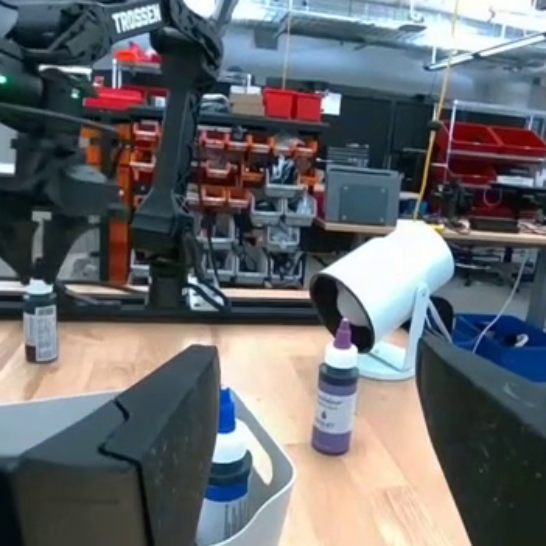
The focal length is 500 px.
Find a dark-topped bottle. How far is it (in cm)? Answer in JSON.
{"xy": [39, 324], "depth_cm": 55.2}
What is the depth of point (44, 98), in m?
0.464
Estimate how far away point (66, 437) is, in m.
0.062
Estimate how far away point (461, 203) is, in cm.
303.8
